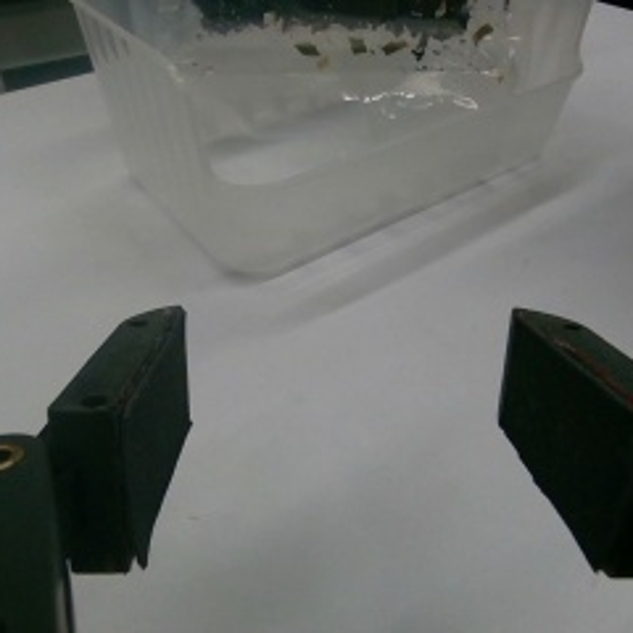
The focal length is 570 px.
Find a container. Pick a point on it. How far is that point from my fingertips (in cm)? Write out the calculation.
Where the fingertips would meet: pixel (339, 354), depth: about 11.4 cm
Container: pixel (312, 112), depth: about 36.6 cm
Forward = object depth - fingertip depth = 36.6 - 11.4 = 25.2 cm
Right of the fingertips: about 0.4 cm
Down from the fingertips: about -13.9 cm
Straight-line distance = sqrt(forward^2 + right^2 + down^2) = sqrt(25.2^2 + 0.4^2 + (-13.9)^2) = 28.8 cm
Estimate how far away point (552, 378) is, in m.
0.086
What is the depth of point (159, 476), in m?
0.084
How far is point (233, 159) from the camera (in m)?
0.326
